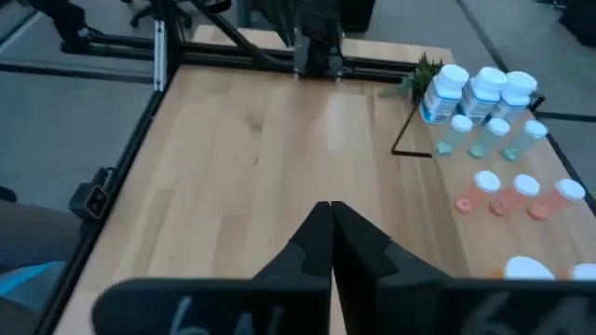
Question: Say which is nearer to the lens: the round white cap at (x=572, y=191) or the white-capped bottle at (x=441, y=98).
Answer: The round white cap sits closer.

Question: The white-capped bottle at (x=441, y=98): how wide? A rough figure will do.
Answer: It's about 5 centimeters across.

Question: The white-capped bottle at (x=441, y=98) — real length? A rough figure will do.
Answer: That's around 9 centimeters.

